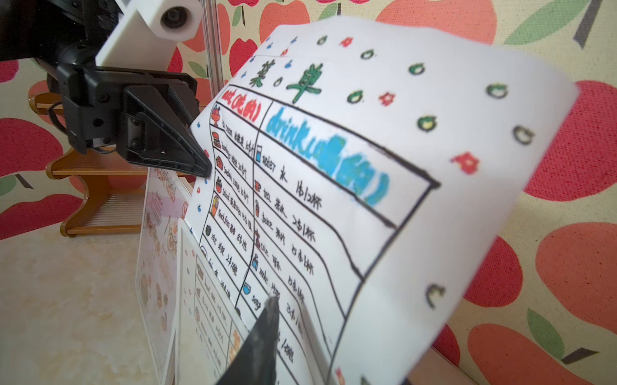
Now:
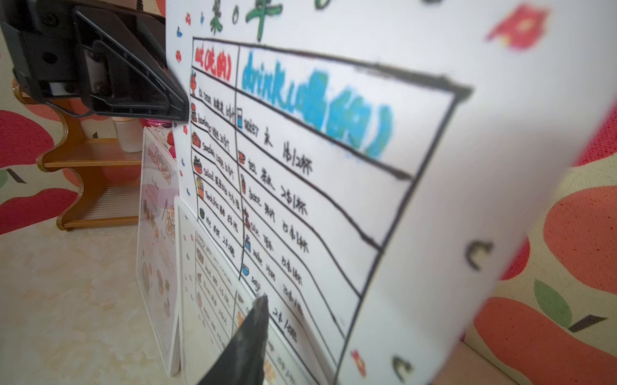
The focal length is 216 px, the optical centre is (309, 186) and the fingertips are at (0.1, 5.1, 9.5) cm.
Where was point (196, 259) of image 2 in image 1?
[196, 274]
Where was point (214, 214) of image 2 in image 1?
[223, 232]
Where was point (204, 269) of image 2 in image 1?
[203, 285]
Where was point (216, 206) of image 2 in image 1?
[227, 225]
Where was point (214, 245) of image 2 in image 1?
[217, 262]
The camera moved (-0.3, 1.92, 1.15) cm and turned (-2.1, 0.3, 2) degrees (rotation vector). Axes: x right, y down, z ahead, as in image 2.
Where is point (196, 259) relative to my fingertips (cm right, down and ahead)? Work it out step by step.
Match in image 1: (196, 274)
Lens distortion: small, but non-square pixels can throw off triangulation
Depth by eye ≈ 20.3 cm
Right of the camera ≈ -10.7 cm
Down from the camera ≈ 6.5 cm
Offset = (right, down, depth) − fingertips = (-10.7, 6.5, 20.3) − (0.1, 5.1, 9.5) = (-10.8, 1.4, 10.8) cm
Between the fingers? no
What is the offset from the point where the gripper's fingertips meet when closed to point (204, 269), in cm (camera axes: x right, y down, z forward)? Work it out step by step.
Match in image 1: (203, 285)
Lens distortion: small, but non-square pixels can throw off triangulation
Depth by eye ≈ 19.2 cm
Right of the camera ≈ -9.4 cm
Down from the camera ≈ 6.9 cm
Offset = (right, down, depth) − fingertips = (-9.4, 6.9, 19.2) − (0.1, 5.1, 9.5) = (-9.5, 1.8, 9.7) cm
Between the fingers? no
